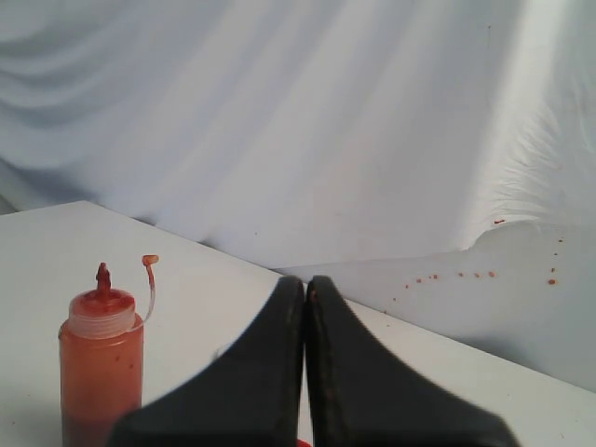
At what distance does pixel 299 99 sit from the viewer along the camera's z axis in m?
0.803

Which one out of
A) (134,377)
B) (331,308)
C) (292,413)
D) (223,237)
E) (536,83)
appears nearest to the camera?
(292,413)

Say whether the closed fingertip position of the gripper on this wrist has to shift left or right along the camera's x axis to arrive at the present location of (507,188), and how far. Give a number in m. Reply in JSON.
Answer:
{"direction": "right", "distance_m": 0.290}

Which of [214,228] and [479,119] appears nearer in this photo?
[479,119]

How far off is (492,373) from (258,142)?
0.546m

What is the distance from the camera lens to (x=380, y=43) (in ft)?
2.322

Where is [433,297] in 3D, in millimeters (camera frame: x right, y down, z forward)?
(223, 151, 756)

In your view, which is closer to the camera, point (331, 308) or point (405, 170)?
point (331, 308)

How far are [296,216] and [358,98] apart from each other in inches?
9.64

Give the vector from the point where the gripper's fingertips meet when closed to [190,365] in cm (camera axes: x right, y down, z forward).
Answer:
(-14.2, 17.6, 48.5)

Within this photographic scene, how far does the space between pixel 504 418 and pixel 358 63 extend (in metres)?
0.540

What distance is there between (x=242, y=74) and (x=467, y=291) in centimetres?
54.5

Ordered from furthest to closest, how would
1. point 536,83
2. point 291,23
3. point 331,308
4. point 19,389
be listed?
point 291,23, point 536,83, point 19,389, point 331,308

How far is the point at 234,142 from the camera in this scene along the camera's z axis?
0.897 metres

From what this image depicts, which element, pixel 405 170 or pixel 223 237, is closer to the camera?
pixel 405 170

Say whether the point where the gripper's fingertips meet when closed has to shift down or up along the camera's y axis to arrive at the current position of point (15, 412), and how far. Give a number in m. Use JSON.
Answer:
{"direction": "down", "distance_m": 0.187}

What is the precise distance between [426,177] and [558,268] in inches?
8.79

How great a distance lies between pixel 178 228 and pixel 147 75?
13.16 inches

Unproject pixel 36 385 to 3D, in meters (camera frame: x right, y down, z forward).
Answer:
(-0.301, 0.208, 0.536)

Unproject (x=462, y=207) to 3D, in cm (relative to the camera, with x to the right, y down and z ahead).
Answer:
(23.9, 0.3, 66.7)

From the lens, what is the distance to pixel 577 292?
65.6 cm

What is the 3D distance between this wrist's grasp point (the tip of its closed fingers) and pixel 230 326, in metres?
0.612

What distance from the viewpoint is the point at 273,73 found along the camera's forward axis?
32.27 inches

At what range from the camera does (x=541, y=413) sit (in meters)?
0.599

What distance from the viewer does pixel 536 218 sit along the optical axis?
2.137 feet

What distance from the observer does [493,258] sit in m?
0.698

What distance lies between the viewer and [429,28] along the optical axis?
66.3 cm
